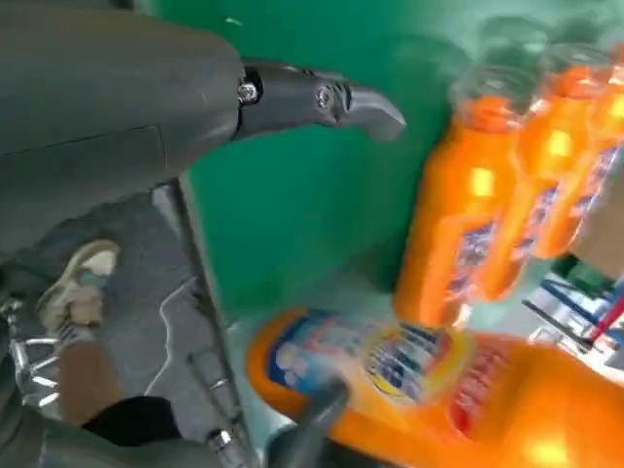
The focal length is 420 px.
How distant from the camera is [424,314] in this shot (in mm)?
432

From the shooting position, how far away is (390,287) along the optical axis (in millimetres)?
464

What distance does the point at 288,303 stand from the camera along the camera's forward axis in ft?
1.18

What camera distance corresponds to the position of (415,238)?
1.273 feet

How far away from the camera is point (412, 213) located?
1.280 feet
